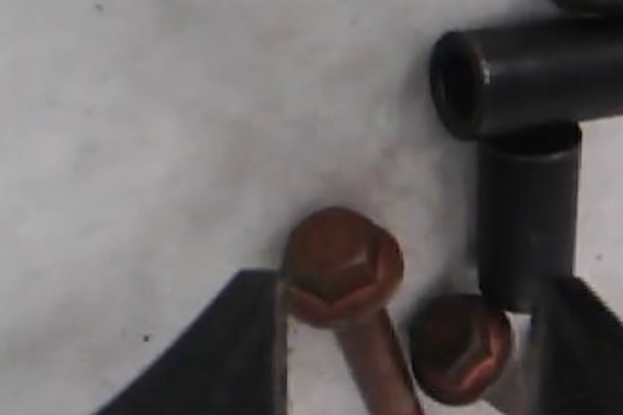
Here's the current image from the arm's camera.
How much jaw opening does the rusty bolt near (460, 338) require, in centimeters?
approx. 1.8 cm
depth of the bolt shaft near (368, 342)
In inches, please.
approx. 6.2 in
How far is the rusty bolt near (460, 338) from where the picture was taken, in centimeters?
approx. 16.3 cm
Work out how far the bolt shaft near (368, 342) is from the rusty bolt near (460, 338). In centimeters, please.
approx. 1.7 cm
